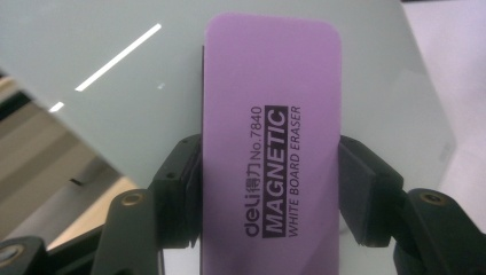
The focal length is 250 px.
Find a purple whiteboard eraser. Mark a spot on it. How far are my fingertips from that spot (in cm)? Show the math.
Where the fingertips would meet: at (264, 154), depth ~ 11.4 cm
Purple whiteboard eraser: at (272, 115), depth ~ 8.1 cm
Ahead = object depth - fingertip depth = 8.1 - 11.4 = -3.3 cm
Right of the fingertips ~ 0.0 cm
Down from the fingertips ~ -1.5 cm
Distance = sqrt(ahead**2 + right**2 + down**2) = sqrt((-3.3)**2 + 0.0**2 + (-1.5)**2) = 3.6 cm
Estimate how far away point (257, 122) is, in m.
0.080
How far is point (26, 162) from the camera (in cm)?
110.1
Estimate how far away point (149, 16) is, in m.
0.099
